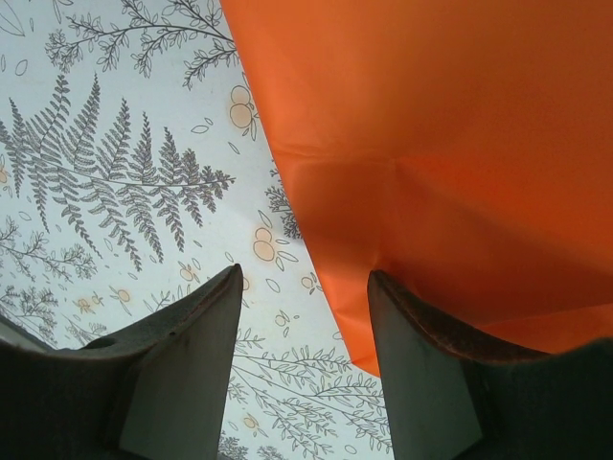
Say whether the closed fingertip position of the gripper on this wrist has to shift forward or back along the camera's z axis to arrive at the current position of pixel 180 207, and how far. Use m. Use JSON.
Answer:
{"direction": "forward", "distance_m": 0.034}

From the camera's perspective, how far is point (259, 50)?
0.13m

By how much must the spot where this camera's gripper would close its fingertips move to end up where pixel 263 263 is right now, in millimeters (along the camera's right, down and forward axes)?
(-19, -3, 27)

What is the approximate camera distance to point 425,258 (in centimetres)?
13.4

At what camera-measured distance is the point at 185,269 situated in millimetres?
197

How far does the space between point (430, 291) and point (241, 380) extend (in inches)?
4.99

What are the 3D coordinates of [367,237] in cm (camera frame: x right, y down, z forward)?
(2.2, 0.3, 14.2)

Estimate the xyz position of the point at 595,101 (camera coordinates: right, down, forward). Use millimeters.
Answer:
(77, -34, 100)

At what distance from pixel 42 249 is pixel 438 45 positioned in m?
0.26

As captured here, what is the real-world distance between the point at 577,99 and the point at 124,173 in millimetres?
188

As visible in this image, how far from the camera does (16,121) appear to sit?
206 mm

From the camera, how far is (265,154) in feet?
0.51

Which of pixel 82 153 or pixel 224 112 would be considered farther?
pixel 82 153

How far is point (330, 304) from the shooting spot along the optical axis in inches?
6.49

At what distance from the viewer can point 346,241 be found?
0.483 feet

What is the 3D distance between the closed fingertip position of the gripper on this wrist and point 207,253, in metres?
0.06

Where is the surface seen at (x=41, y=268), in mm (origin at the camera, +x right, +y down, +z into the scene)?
(-178, 27, 250)

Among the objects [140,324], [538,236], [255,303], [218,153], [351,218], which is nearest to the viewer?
[140,324]

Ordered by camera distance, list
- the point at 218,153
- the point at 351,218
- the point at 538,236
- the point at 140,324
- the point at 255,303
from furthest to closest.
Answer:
the point at 255,303 > the point at 218,153 > the point at 351,218 > the point at 538,236 > the point at 140,324

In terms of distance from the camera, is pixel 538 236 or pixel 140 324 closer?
pixel 140 324

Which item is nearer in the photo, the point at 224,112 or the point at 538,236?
the point at 538,236

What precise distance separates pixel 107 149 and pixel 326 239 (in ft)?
0.40

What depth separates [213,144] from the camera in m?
0.16

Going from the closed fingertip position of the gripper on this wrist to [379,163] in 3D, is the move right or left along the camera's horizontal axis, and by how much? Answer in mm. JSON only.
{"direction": "right", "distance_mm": 26}

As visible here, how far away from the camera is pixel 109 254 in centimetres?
21.6

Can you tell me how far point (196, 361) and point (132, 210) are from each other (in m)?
0.13

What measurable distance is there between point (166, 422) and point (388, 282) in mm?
79
